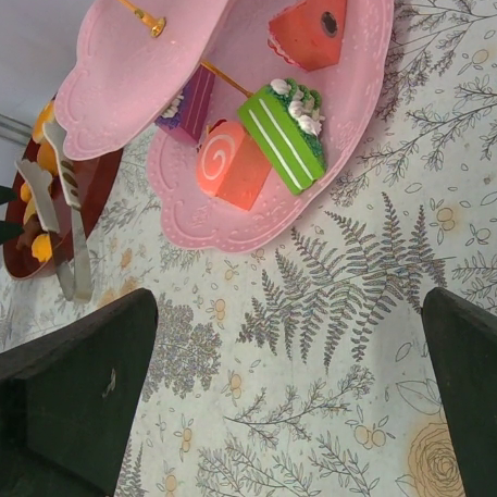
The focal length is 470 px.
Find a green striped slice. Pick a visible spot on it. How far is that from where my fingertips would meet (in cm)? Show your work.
Where the fingertips would meet: at (289, 299), depth ≈ 14.9 cm
Green striped slice: at (272, 127), depth ≈ 30.8 cm
Ahead = object depth - fingertip depth = 30.8 - 14.9 = 15.9 cm
Right of the fingertips ≈ -1.2 cm
Down from the fingertips ≈ -9.3 cm
Total distance = sqrt(ahead^2 + right^2 + down^2) = sqrt(15.9^2 + (-1.2)^2 + (-9.3)^2) = 18.5 cm
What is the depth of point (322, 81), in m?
0.340
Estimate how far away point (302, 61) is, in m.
0.339
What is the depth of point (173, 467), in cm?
34.1
